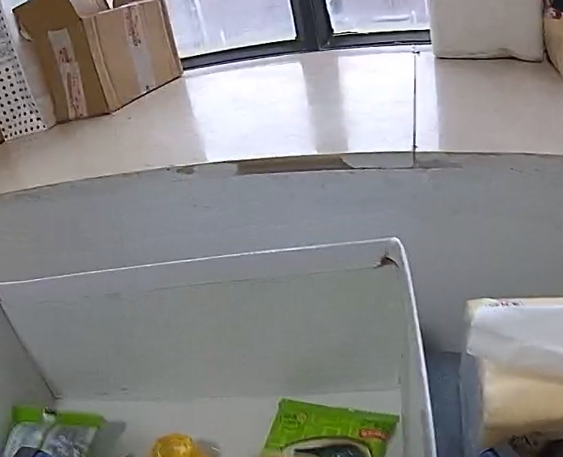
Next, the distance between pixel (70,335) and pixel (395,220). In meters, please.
Pixel (395,220) lies at a distance from pixel (70,335) of about 0.258 metres.
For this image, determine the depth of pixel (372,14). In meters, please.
Measured from the camera, pixel (372,14) is 0.842 metres away.
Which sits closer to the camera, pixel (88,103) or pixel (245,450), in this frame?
Between pixel (245,450) and pixel (88,103), the nearer to the camera turns out to be pixel (245,450).
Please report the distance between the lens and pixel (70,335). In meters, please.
Pixel (70,335) sits 0.324 metres from the camera.
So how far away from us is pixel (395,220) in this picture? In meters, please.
The distance from the camera to pixel (395,220) is 0.382 metres.
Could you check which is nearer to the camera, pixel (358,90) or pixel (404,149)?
Of pixel (358,90) and pixel (404,149), the shallower in depth is pixel (404,149).
